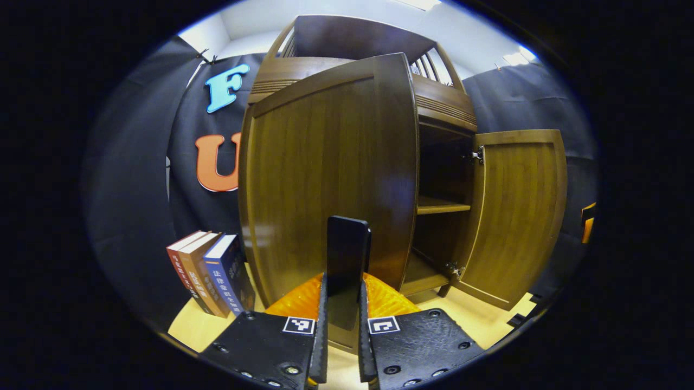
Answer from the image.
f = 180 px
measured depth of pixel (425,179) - 58.0 centimetres
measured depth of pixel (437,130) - 33.9 centimetres
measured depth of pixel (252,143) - 23.6 centimetres
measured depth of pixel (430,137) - 41.5 centimetres
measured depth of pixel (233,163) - 62.3 centimetres
